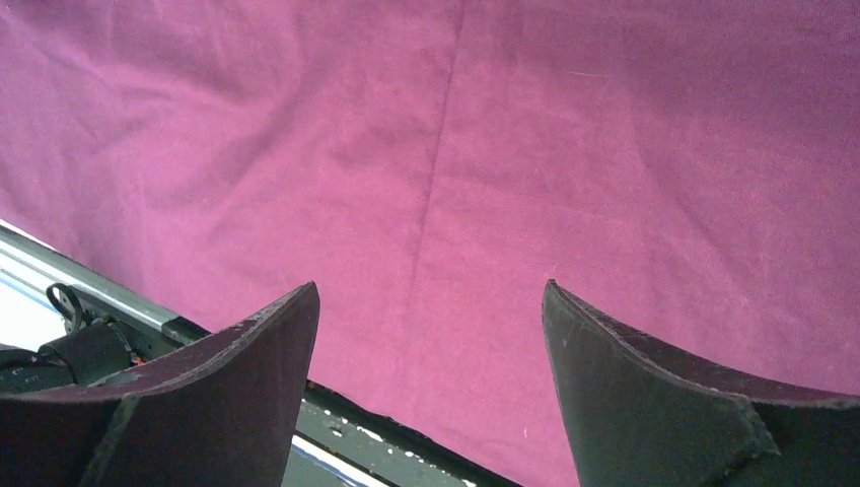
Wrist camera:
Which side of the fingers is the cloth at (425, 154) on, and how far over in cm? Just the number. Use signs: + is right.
-0.3
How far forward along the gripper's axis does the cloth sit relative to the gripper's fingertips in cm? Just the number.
13.4
